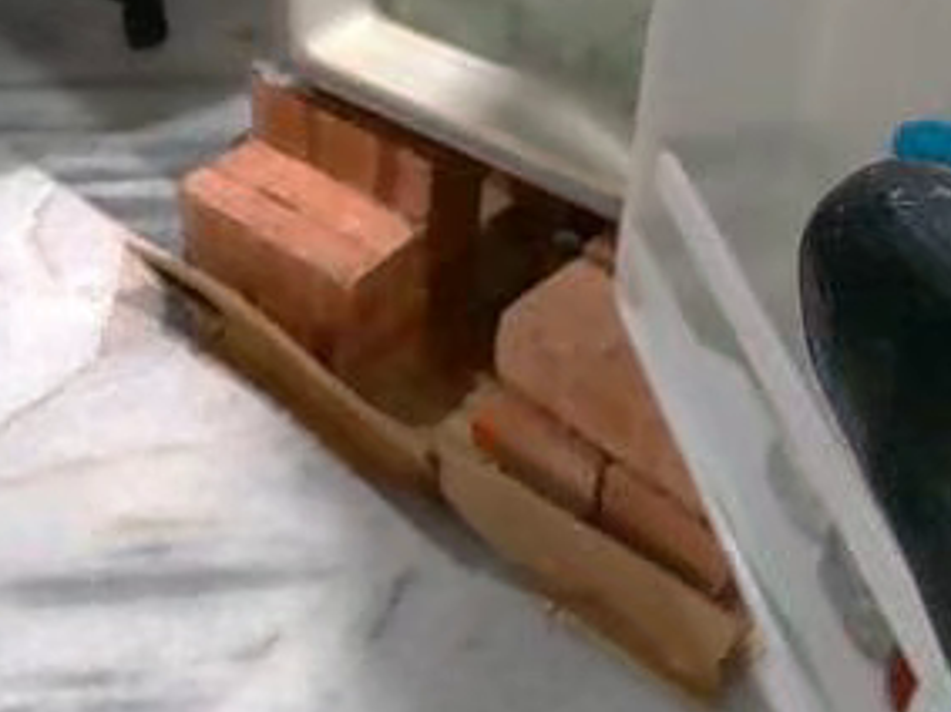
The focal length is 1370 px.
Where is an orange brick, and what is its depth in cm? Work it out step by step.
Location: (556, 461)
Edges: (474, 407), (600, 491)
Size in the image = √((600 - 474)² + (491 - 407)²) = 151 px
True size ≈ 10.7 cm
Depth = focal length × true size / size in the image = 1370 × 10.7 / 151 = 97.1 cm
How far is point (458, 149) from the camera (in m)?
1.05
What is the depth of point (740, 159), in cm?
70.0
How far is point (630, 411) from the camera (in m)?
0.89
